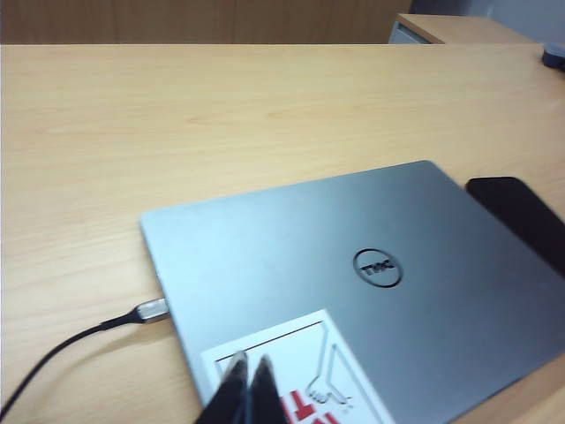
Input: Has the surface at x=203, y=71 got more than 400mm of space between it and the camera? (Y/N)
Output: Y
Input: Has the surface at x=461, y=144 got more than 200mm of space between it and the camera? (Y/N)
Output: Y
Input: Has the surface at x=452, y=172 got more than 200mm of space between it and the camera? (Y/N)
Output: Y
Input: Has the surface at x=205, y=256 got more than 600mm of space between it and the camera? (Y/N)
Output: N
